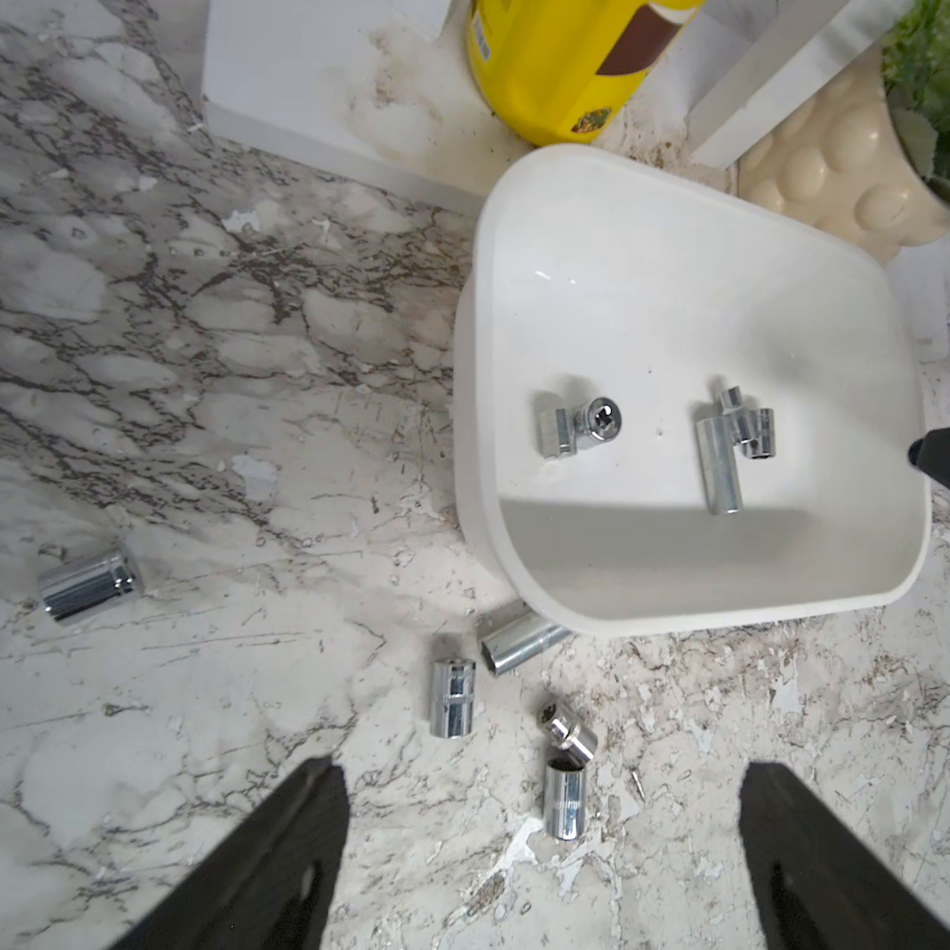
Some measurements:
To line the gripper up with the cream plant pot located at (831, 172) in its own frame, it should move 139 mm right and 97 mm up.
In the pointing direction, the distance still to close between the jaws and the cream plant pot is 228 mm.
